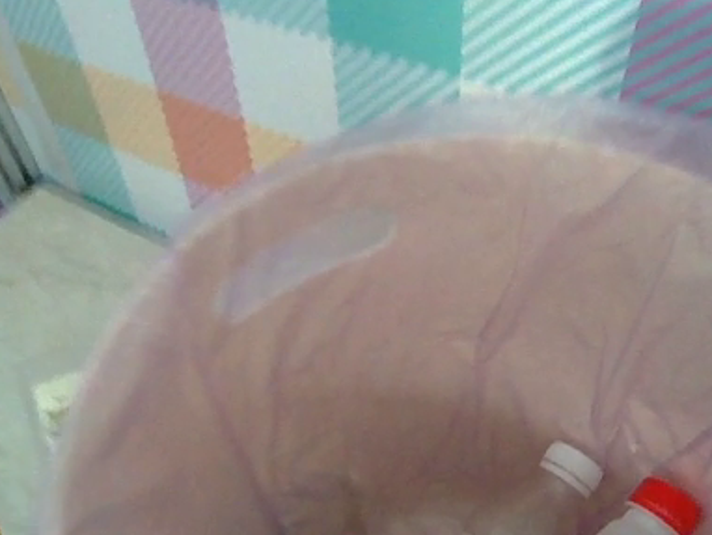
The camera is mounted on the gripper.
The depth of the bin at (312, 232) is 11.7 inches.
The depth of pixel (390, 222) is 12.3 inches.
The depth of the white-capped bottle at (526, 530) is 15.2 inches.
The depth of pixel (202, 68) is 20.8 inches.
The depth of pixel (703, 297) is 11.1 inches.
